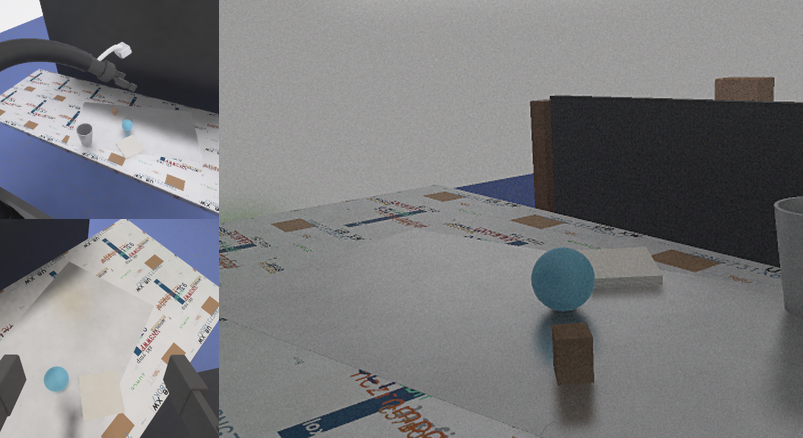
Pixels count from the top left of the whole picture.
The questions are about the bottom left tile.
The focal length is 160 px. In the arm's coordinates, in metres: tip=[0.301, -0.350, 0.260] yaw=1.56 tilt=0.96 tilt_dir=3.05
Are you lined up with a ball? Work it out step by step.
Ball: at (56, 378)
Where the gripper would land if it went straight down: (78, 391)
Gap right in the picture: about -0.050 m
Gap up in the picture: about 0.022 m
Picture right, in the arm's axes = (cos(yaw), sin(yaw)) = (cos(1.56), sin(1.56)) = (0.011, 1.000)
Picture up, in the arm's axes = (-sin(yaw), cos(yaw)) = (-1.000, 0.011)
Move = gap right * picture right + gap up * picture up = -0.050 * (0.011, 1.000) + 0.022 * (-1.000, 0.011) = (-0.023, -0.050) m
Goal = tip + move = (0.301, -0.350) + (-0.023, -0.050) = (0.278, -0.400) m
Length of the move = sqrt((-0.023)^2 + (-0.050)^2) = 0.055 m
Lined up (within 0.02 m)? 0.055 >= 0.02, so no
